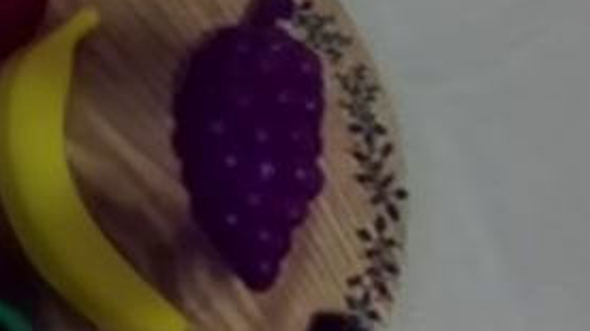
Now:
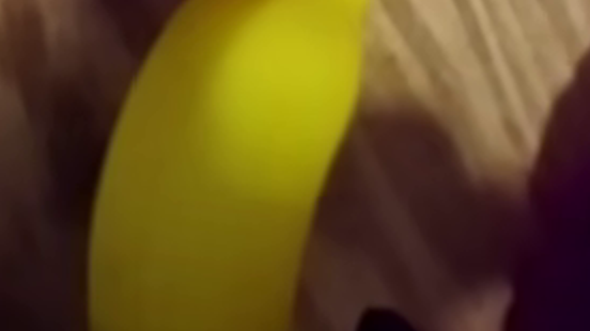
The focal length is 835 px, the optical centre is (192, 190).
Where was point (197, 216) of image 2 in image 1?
[22, 117]
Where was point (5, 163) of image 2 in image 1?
out of view
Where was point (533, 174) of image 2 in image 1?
[172, 109]
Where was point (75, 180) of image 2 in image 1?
out of view
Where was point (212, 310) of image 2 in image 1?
[34, 148]
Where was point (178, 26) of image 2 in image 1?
[6, 67]
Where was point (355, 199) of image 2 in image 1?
[95, 134]
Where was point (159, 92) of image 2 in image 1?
[3, 86]
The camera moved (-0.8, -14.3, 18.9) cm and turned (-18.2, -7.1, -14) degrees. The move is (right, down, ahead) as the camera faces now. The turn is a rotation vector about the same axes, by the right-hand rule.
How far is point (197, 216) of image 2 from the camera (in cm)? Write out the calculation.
In image 1: (22, 117)
Lens distortion: small
Corrected for the turn = (22, 117) rotated by (18.2, 7.1, 14) degrees = (175, -192)
Shift in y = -192 − 216 = -408 px
Pixels from centre = -192 − 190 = -382 px
Depth = (focal length × move down − pixels from centre × move ahead) / shift = (835 × (-14.3) − (-382) × 18.9) / (-408) = (-11940.5 − (-7219.8)) / (-408) = -4720.7 / (-408) = 11.6 cm
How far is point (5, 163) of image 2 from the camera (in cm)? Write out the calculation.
In image 1: out of view, so can't triangulate
Estimated depth ≈ 14.0 cm
